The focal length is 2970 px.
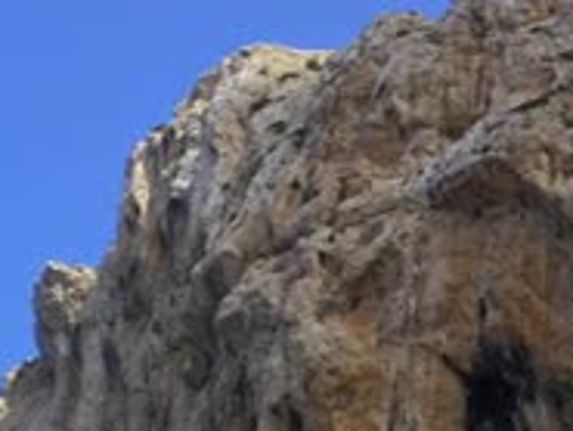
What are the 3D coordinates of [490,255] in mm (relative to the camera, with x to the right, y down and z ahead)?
(5158, 1012, 74836)

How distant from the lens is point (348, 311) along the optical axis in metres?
75.6

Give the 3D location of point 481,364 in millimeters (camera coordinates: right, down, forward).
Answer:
(4892, 3729, 74316)

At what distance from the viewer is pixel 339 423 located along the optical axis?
73.7m

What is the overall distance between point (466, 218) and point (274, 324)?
561 centimetres

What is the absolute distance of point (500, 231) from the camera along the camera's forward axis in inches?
2959

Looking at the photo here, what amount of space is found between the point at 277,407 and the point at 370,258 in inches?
179

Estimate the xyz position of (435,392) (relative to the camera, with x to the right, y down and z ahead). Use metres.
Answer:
(3.70, 4.40, 73.93)

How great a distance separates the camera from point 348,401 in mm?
73991

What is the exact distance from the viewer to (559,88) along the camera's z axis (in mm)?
77752

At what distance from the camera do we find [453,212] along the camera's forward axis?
7581cm

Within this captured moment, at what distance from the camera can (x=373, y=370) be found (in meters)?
74.1

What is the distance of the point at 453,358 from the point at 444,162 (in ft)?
18.4

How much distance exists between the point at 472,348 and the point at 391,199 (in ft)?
17.7

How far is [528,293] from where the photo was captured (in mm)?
73872

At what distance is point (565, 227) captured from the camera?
242 feet
